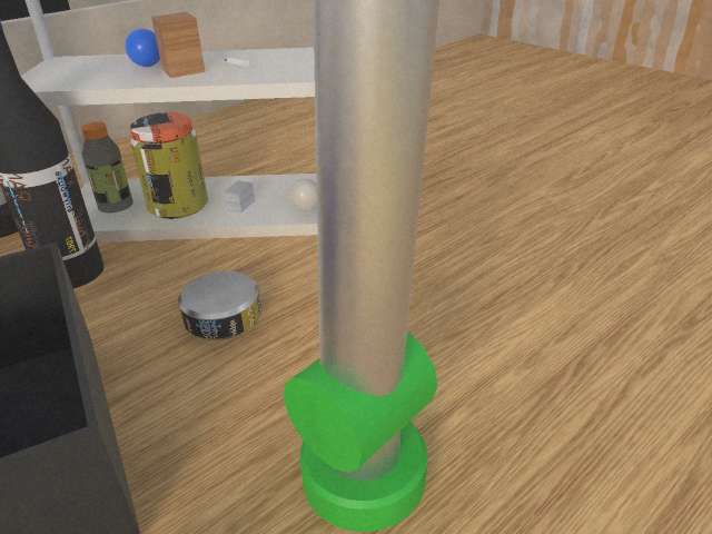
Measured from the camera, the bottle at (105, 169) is thirty-two inches away.
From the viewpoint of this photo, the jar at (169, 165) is thirty inches away.
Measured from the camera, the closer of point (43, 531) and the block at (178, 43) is point (43, 531).
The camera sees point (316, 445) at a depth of seventeen inches.
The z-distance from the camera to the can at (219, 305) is twenty-five inches.
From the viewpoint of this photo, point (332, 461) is seventeen inches away.
